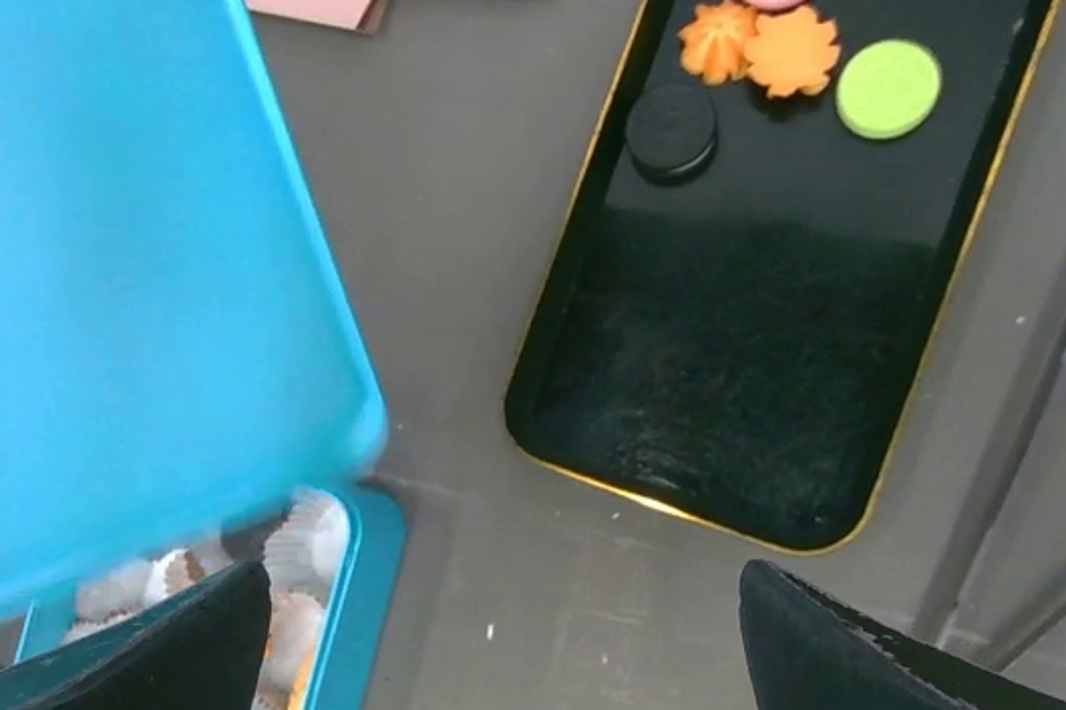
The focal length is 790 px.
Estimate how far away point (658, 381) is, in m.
0.40
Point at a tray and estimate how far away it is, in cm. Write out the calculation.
Location: (765, 365)
Edges: (594, 149), (949, 278)
Size in pixels = √((949 - 594)² + (278 - 149)²) = 378 px
Actual size ≈ 18.0 cm
Depth = focal length · actual size / size in pixels = 790 · 18.0 / 378 = 37.6 cm
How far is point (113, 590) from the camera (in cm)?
45.5
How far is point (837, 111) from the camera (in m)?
0.38
